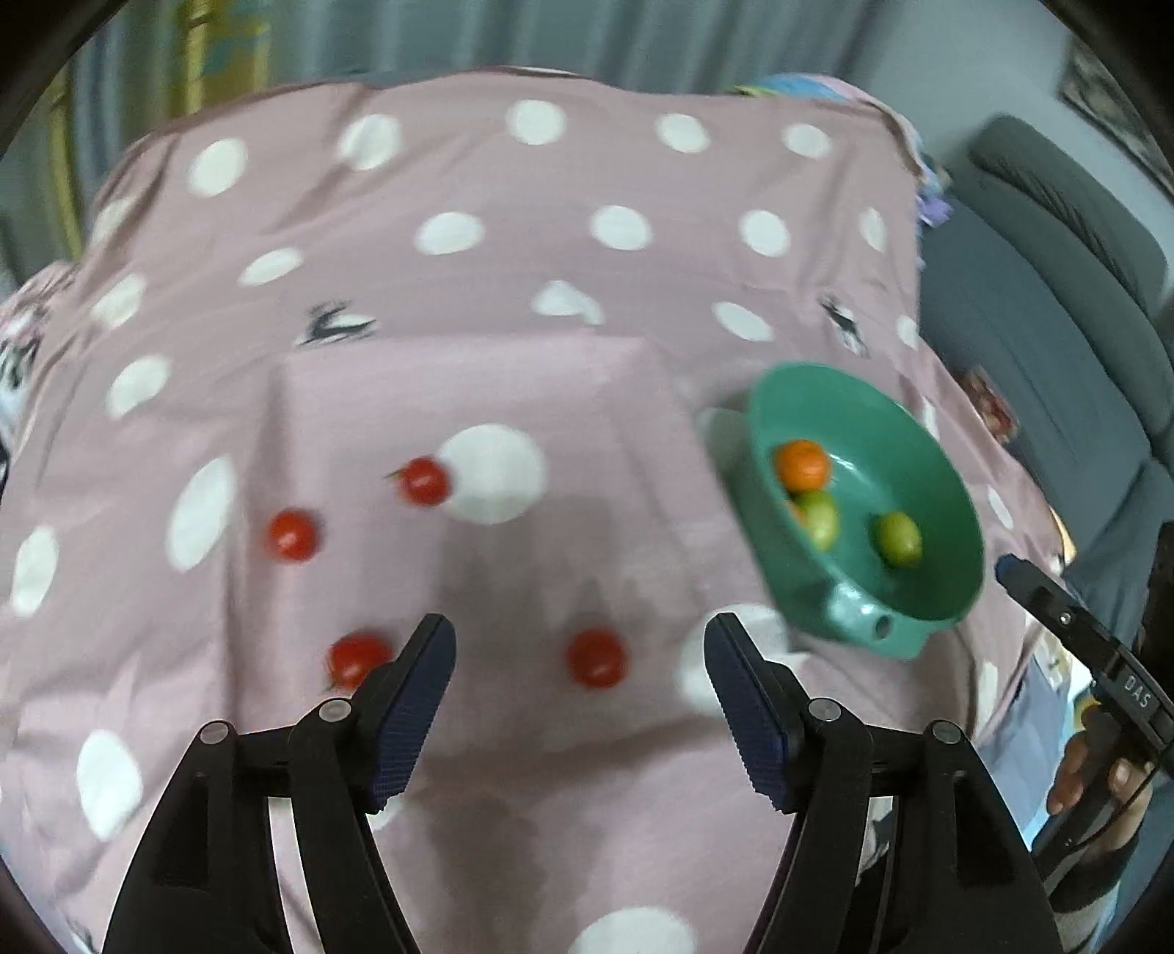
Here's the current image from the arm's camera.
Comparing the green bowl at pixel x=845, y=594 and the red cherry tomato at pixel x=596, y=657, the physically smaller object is the red cherry tomato.
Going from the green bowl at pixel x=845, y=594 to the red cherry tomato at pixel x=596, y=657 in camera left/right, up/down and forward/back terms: 0.115 m left, 0.029 m down and 0.019 m forward.
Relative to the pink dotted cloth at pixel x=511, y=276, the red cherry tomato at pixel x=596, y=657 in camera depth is closer.
